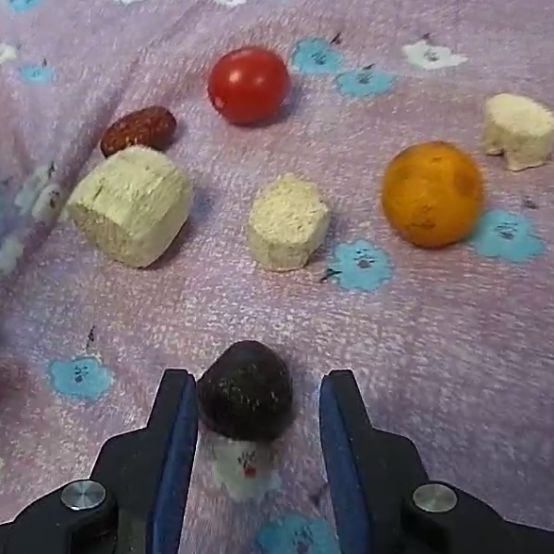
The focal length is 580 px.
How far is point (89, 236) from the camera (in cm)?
18.5
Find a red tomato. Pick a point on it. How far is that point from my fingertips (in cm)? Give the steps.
Where the fingertips would meet: at (256, 396), depth: about 12.9 cm
Red tomato: at (248, 82), depth: about 20.6 cm
Ahead = object depth - fingertip depth = 20.6 - 12.9 = 7.7 cm
Right of the fingertips: about -0.2 cm
Down from the fingertips: about -9.3 cm
Straight-line distance = sqrt(ahead^2 + right^2 + down^2) = sqrt(7.7^2 + (-0.2)^2 + (-9.3)^2) = 12.1 cm
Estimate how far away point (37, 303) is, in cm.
18.3
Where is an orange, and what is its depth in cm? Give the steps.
Pixel: (431, 184)
Edge pixels: (432, 142), (432, 247)
Size in the image = 247 - 142 = 105 px
Actual size: about 3.1 cm
Depth = focal length * actual size / size in the image = 580 * 3.1 / 105 = 17.1 cm
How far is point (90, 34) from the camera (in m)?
0.291
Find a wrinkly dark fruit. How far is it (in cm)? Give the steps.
Pixel: (248, 388)
Edge pixels: (244, 340), (244, 440)
Size in the image = 440 - 340 = 100 px
Actual size: about 2.6 cm
Depth = focal length * actual size / size in the image = 580 * 2.6 / 100 = 15.1 cm
